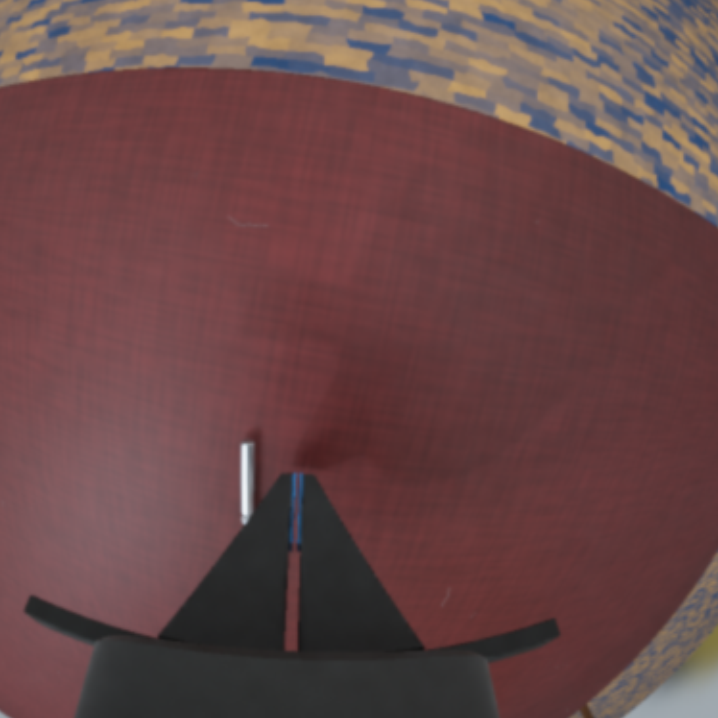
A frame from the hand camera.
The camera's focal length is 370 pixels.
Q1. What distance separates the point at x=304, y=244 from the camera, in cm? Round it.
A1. Roughly 10 cm.

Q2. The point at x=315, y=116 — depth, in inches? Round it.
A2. 4 in.

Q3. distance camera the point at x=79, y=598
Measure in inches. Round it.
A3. 5 in from the camera.

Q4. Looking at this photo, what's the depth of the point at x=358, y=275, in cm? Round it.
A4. I'd say 11 cm.

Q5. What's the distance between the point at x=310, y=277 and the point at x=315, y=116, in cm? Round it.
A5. My estimate is 5 cm.

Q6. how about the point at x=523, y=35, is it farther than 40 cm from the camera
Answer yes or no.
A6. yes

